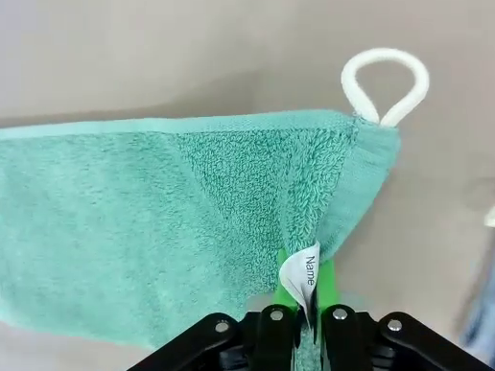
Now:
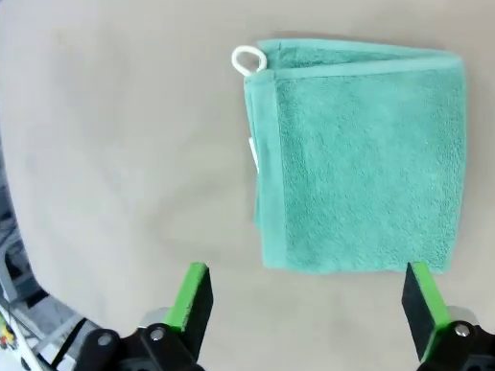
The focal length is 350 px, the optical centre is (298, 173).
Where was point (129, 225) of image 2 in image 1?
out of view
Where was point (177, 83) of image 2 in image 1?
out of view
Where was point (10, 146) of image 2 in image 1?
out of view
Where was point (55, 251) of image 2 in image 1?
out of view
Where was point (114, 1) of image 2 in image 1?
out of view
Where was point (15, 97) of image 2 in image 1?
out of view
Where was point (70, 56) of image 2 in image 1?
out of view
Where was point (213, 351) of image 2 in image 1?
out of view
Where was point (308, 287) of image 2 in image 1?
out of view
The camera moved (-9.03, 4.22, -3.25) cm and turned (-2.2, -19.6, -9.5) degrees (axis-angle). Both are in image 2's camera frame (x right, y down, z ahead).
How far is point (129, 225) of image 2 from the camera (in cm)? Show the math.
Same point in image 1: out of view, so can't triangulate
Estimated depth ≈ 40.5 cm
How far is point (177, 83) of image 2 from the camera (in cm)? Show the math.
Same point in image 1: out of view, so can't triangulate
Estimated depth ≈ 31.9 cm
